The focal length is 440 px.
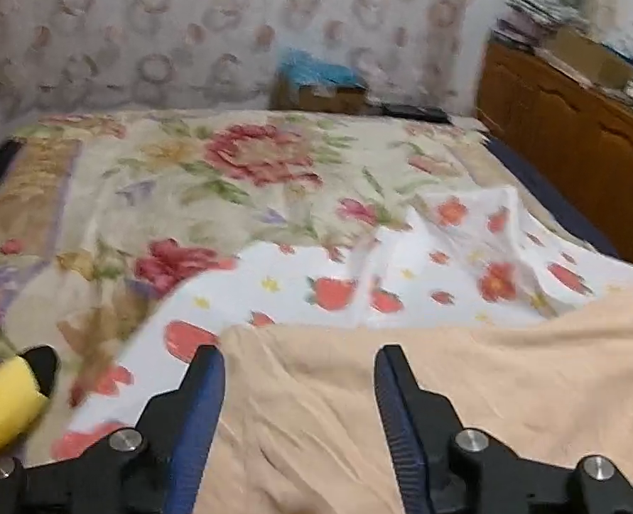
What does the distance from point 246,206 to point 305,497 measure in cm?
68.9

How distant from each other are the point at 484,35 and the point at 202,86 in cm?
134.4

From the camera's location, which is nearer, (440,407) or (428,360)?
(440,407)

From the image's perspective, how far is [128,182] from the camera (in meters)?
0.810

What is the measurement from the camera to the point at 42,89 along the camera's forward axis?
1.451 meters

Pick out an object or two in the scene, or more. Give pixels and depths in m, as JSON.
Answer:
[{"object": "floral blanket", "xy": [205, 175], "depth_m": 0.878}, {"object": "peach garment", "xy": [524, 414], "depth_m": 0.197}]

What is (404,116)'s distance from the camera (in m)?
1.810

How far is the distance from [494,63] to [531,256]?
1.655 metres

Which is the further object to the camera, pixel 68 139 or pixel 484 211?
pixel 68 139

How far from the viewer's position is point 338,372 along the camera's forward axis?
0.203 m

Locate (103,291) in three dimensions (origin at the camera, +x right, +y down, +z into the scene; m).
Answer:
(-0.299, 0.049, 0.563)

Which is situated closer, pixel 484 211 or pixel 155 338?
pixel 155 338

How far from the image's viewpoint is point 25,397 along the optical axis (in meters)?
0.334

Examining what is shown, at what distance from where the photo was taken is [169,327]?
1.215 feet

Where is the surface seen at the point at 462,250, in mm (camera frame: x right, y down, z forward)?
(231, -10, 665)

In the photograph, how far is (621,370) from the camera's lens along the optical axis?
0.753 ft

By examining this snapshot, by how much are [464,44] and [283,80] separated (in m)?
0.891

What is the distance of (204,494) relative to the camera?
0.150 meters
